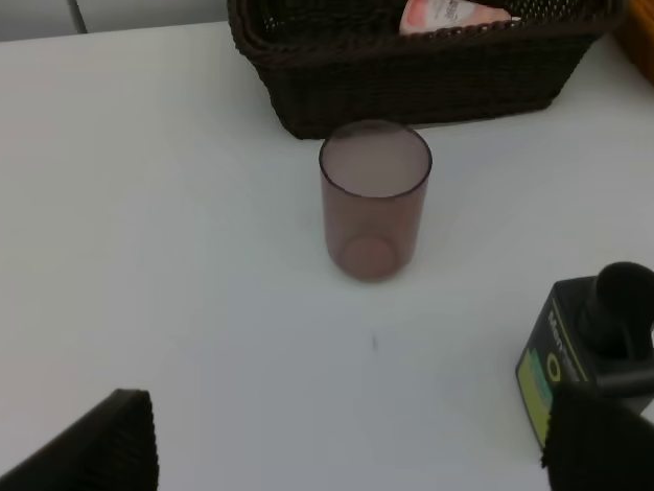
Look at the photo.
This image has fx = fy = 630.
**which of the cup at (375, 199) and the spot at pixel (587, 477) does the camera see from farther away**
The cup at (375, 199) is more distant.

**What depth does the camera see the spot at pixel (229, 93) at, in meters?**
The spot at pixel (229, 93) sits about 0.56 m away.

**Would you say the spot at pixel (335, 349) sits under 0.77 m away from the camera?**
Yes

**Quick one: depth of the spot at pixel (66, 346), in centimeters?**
Approximately 41 cm.

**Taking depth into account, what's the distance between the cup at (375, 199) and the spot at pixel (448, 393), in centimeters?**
Around 13 cm, point to point.

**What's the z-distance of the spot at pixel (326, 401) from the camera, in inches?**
About 15 in.

